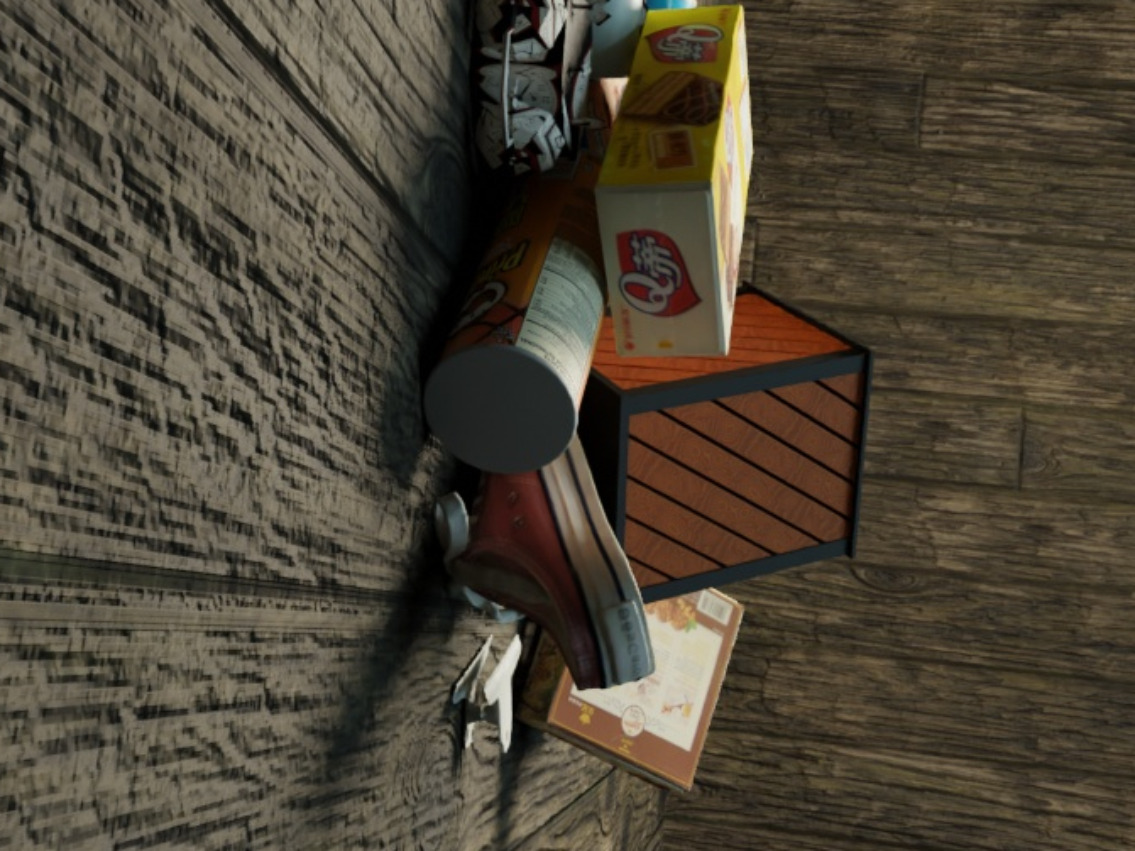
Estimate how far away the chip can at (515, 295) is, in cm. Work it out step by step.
Edge pixels: (585, 155), (507, 475)
Actual size across the view ≈ 17.6 cm
Size in pixels = √((585 − 507)² + (475 − 155)²) = 329 px
Focal length ≈ 1550 px
Distance = focal length × actual size ÷ size in pixels = 1550 × 17.6 ÷ 329 = 82.9 cm
